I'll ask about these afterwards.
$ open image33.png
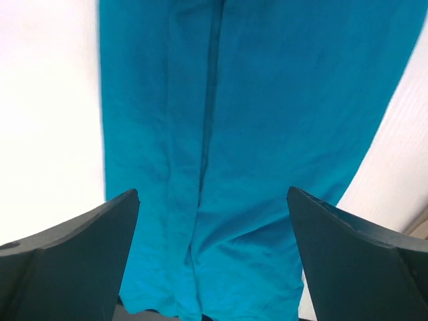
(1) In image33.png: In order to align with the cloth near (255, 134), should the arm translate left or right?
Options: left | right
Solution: right
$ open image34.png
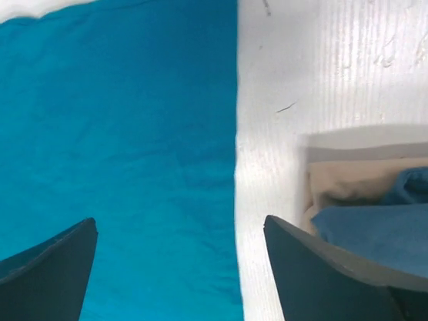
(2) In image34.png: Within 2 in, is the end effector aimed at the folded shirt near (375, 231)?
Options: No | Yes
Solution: No
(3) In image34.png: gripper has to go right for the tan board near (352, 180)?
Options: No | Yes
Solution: Yes
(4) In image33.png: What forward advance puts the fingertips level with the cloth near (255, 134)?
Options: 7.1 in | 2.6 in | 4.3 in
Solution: 2.6 in
